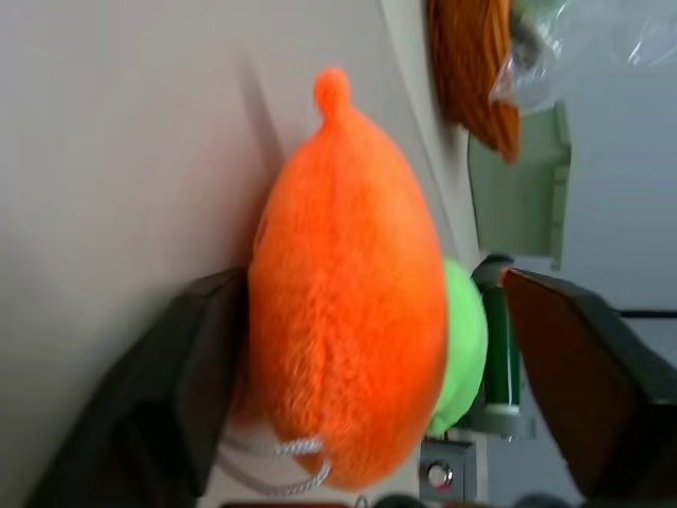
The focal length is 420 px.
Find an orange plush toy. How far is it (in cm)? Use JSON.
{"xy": [349, 301], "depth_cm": 7.8}
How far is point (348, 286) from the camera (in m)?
0.08
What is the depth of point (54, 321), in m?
0.06
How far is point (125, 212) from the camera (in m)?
0.07
